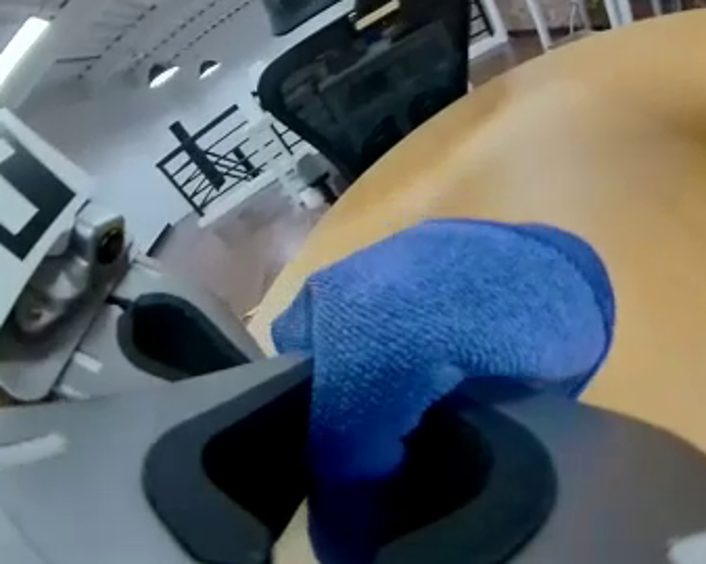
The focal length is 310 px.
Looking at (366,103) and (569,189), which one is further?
(366,103)

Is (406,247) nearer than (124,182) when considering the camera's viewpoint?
Yes

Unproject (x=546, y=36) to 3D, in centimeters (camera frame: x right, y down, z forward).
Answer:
(148.4, -174.3, 164.9)

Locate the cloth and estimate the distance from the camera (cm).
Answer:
(452, 312), 8.9 cm

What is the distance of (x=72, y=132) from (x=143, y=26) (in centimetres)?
176.6

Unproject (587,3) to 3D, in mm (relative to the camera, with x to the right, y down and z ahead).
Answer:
(1850, -1994, 1433)

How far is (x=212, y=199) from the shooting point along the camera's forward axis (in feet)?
12.429

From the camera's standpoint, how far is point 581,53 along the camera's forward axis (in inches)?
13.41

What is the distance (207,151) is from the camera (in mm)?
3509

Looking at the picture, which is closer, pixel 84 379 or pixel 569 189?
pixel 84 379

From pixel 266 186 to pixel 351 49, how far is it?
3.314 m

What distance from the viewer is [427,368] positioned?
0.291 feet

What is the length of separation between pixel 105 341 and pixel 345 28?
564 millimetres

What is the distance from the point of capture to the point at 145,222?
4107 millimetres

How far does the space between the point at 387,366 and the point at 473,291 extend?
3.3cm

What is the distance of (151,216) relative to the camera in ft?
13.562

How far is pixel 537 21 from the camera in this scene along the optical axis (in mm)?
1594

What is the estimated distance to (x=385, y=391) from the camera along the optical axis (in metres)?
0.090
